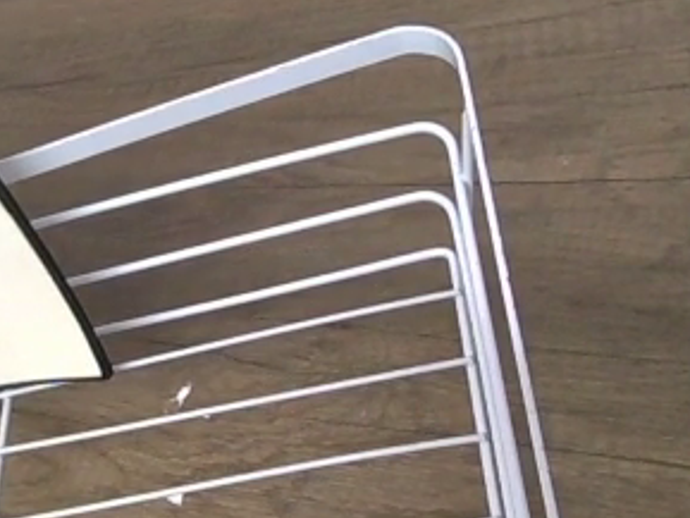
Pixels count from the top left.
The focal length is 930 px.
- For this image, is pixel (562, 187) less than 200mm away from the camera?
(a) No (b) Yes
- a
- does pixel (342, 182) sit closer to the lens than pixel (612, 232) does
(a) Yes (b) No
- b
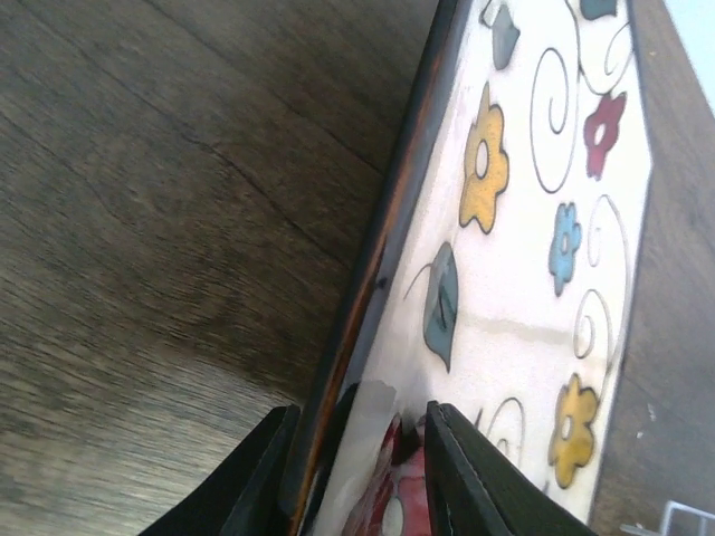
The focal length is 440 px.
- For this image, is pixel (287, 386) less than 200mm away from the camera?
(a) No (b) Yes
- b
- does pixel (264, 36) sit closer to the lens than pixel (667, 421) does
(a) No (b) Yes
- b
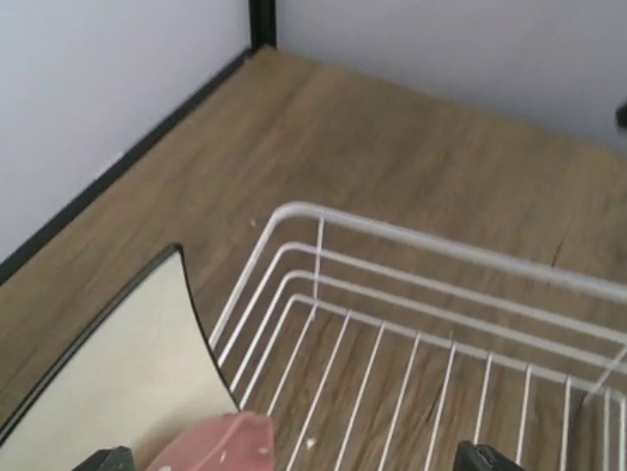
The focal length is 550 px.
- For this image, is pixel (131, 415) less than 150mm away from the camera?
(a) Yes (b) No
- b
- does pixel (626, 124) sit closer to the lens than pixel (364, 246) does
(a) No (b) Yes
- b
